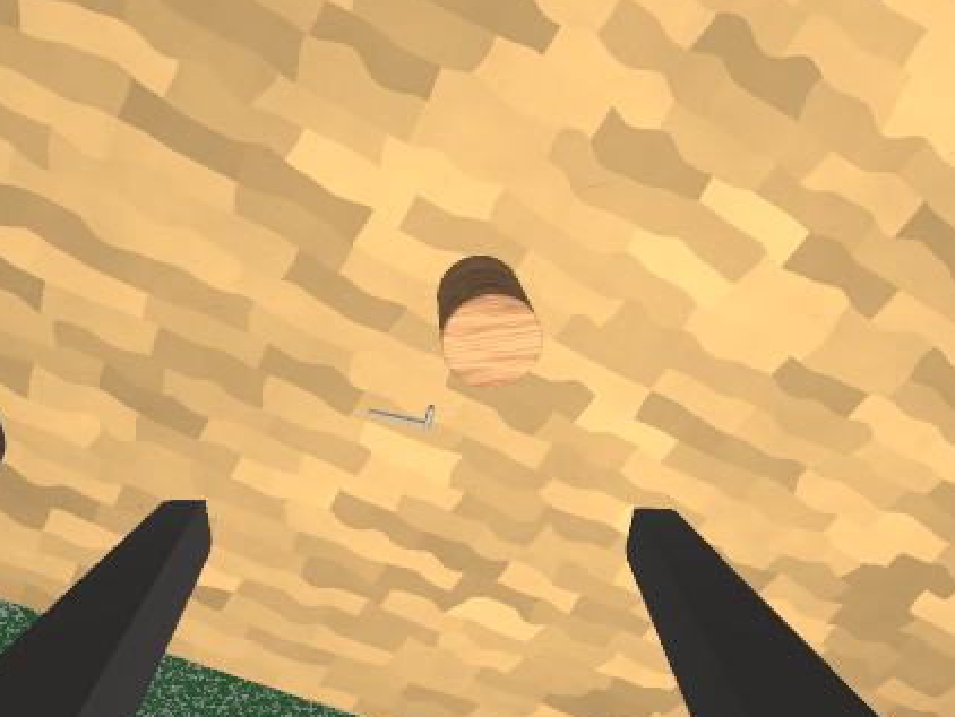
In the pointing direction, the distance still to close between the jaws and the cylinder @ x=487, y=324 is 8.2 in.
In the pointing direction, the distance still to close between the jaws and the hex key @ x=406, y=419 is 11.1 in.
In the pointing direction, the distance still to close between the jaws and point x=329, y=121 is 11.1 in.
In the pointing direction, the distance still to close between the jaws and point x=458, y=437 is 11.2 in.
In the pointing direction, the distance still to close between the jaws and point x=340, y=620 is 11.2 in.
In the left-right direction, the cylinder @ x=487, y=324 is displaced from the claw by 1.2 in to the right.
